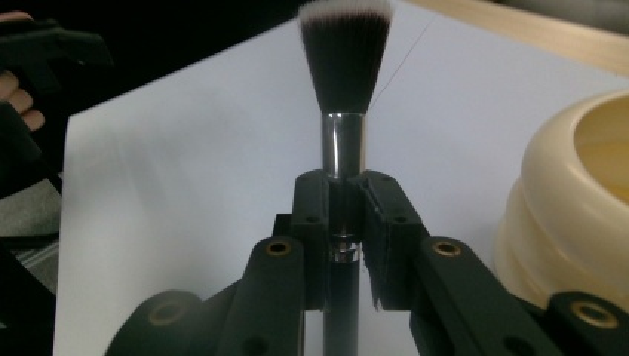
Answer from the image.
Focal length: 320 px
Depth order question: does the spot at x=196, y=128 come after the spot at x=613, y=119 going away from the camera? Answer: yes
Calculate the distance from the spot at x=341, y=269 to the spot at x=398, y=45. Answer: 36.8 centimetres
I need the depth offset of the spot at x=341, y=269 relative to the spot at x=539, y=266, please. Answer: -5.0 centimetres
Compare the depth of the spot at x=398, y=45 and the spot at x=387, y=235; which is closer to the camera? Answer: the spot at x=387, y=235
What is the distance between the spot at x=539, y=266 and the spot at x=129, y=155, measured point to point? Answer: 37.8 centimetres
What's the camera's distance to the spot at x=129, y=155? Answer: 35.6 centimetres
